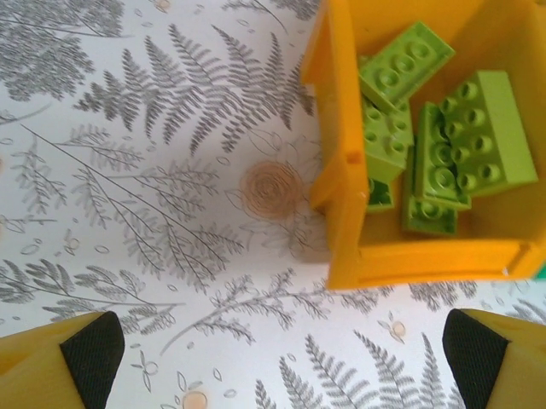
Specify the displacement of the fingertips to the orange bin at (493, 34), resolved along the gripper's left-right, up-down and forward-back axes. Measure in cm. No need to be exact.
right: 13, up: 8 and forward: 15
I need to center on the lime green brick at (397, 72). Shift left or right?
right
According to the camera on the gripper, do we move up or down to point at the lime green brick at (397, 72)?
up
